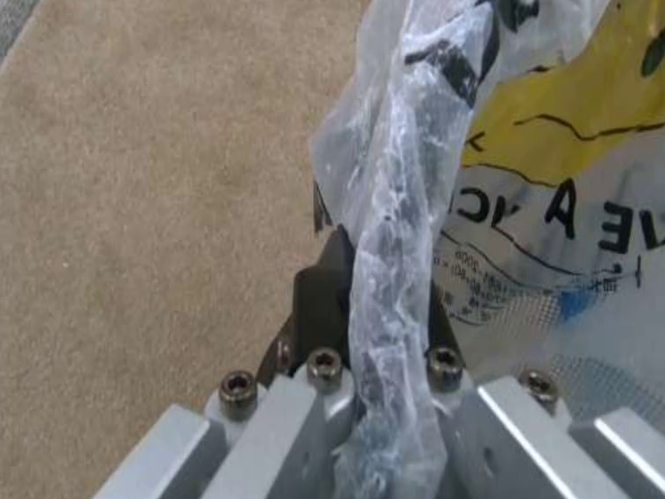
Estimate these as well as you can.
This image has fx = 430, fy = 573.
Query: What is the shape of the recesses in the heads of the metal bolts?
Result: Hexagonal
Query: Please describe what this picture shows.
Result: A gripper with grey metal parts and black fingers holds a twisted section of a translucent printed plastic bag above a beige, carpet-like surface.
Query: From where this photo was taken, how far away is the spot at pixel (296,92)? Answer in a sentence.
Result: The camera depth at the spot at pixel (296,92) is 567 mm.
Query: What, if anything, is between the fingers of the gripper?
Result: Translucent, crinkled plastic
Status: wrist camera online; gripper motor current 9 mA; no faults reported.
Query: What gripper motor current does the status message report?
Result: The reported gripper motor current is 9 mA.
